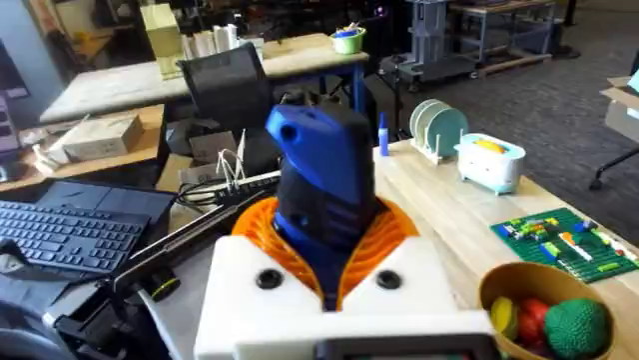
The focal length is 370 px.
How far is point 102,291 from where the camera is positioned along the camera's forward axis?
0.378 m

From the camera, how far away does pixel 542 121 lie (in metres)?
2.974

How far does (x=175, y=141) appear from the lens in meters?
1.948

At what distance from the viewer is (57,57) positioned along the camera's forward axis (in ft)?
8.694

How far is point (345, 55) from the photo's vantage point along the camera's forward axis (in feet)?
7.262

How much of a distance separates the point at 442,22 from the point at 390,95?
106.3 centimetres

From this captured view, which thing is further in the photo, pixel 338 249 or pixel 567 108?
pixel 567 108

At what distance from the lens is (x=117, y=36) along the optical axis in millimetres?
4005

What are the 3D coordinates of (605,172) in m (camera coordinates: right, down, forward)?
(1.776, -0.014, 2.301)

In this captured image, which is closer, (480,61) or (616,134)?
(616,134)

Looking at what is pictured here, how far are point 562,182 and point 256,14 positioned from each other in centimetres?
356.3

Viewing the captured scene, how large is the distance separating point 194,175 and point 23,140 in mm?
1045

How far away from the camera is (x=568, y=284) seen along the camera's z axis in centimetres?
46.8

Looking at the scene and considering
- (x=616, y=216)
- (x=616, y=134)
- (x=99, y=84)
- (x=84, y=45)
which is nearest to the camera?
(x=616, y=216)

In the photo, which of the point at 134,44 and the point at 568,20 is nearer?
the point at 134,44

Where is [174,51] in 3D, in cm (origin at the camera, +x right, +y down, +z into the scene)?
(-88.7, -73.1, 216.6)

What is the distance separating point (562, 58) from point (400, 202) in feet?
15.117

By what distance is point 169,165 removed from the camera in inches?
49.44

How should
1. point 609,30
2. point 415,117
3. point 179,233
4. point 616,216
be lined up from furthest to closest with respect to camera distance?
1. point 609,30
2. point 616,216
3. point 415,117
4. point 179,233

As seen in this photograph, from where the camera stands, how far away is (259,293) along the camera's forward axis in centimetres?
10.9

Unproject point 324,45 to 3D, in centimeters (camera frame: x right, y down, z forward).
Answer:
(0.8, -88.1, 249.2)

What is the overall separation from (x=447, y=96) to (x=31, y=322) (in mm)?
3624

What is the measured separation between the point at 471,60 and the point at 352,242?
446.5 centimetres
